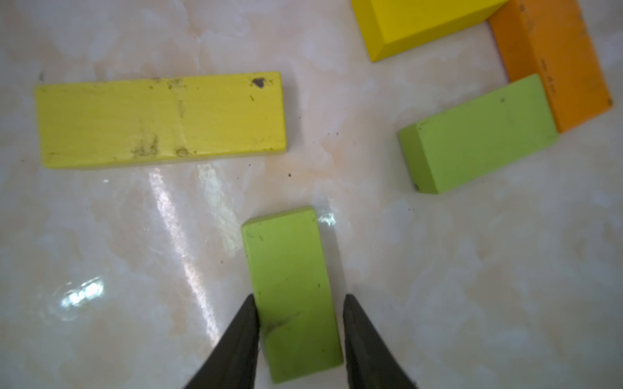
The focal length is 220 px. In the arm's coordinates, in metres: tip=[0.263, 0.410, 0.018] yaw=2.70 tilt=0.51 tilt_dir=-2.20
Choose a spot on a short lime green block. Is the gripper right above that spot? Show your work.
Short lime green block: pixel (291, 293)
Spot straight below the gripper: (306, 312)
Error right in the picture ≈ -0.007 m
Error up in the picture ≈ 0.013 m
Picture right, in the arm's axes = (cos(yaw), sin(yaw)) = (cos(2.70), sin(2.70)) = (-0.904, 0.427)
Picture up, in the arm's axes = (-sin(yaw), cos(yaw)) = (-0.427, -0.904)
Move = error right × picture right + error up × picture up = -0.007 × (-0.904, 0.427) + 0.013 × (-0.427, -0.904) = (0.001, -0.015) m
Target = tip + move = (0.263, 0.410) + (0.001, -0.015) = (0.264, 0.395) m
Length of the move = √(0.001² + (-0.015)²) = 0.015 m
Lined up (within 0.02 m)? 0.015 < 0.02, so yes
